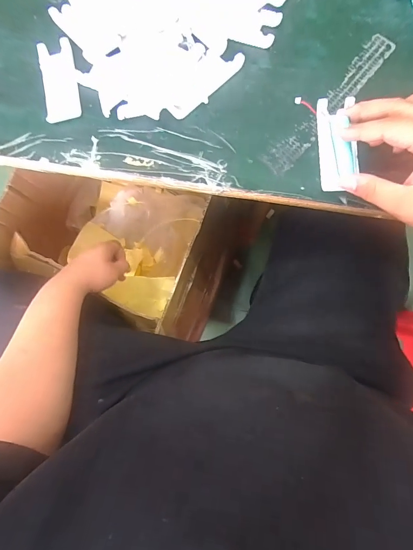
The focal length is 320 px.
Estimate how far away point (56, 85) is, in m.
0.387
